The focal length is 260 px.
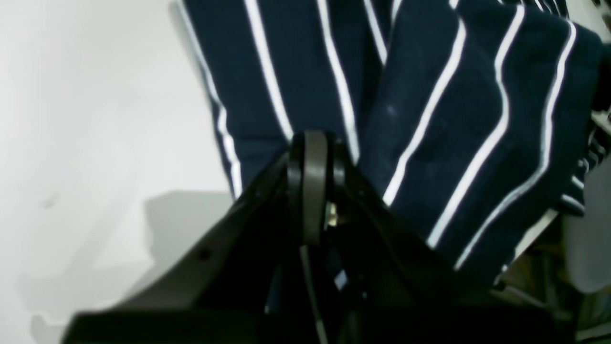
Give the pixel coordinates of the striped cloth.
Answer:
(430, 119)

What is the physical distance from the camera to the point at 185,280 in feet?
0.18

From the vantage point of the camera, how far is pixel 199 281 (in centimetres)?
5.5
